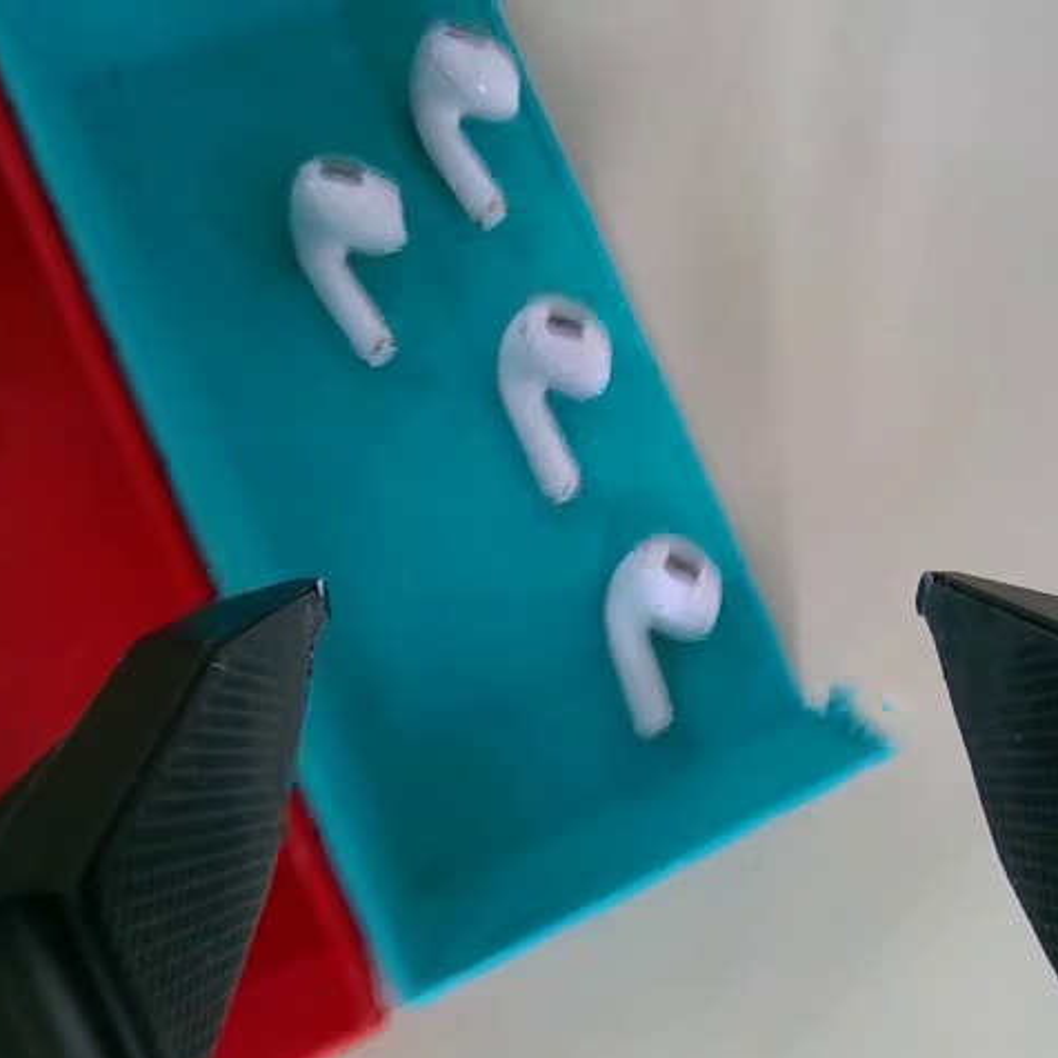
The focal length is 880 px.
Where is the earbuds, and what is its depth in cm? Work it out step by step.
Position in the image: (547, 363)
Endpoints: (527, 457), (572, 302)
Span in the image = sqrt((572 - 527)^2 + (457 - 302)^2) = 161 px
Physical span: about 3.3 cm
Distance from the camera = focal length * physical span / span in the image = 880 * 3.3 / 161 = 18.0 cm
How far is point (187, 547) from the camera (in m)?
0.150
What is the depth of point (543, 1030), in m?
0.160
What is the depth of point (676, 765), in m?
0.177
